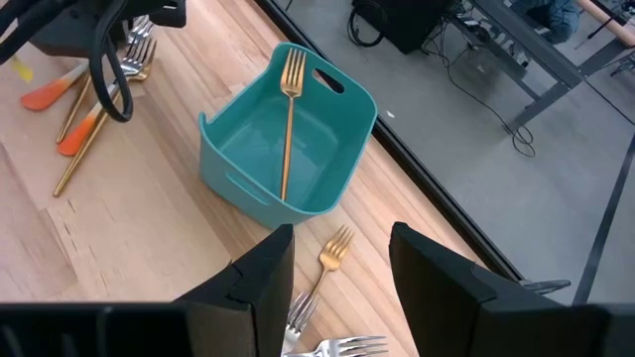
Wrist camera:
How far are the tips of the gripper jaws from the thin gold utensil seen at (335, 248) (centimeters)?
25.3 cm

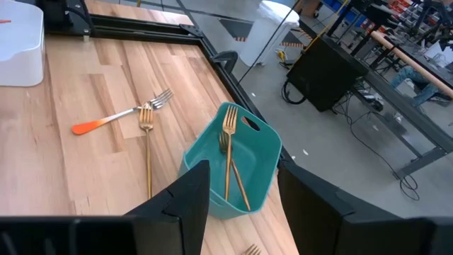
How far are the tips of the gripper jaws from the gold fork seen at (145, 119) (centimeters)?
38.5 cm

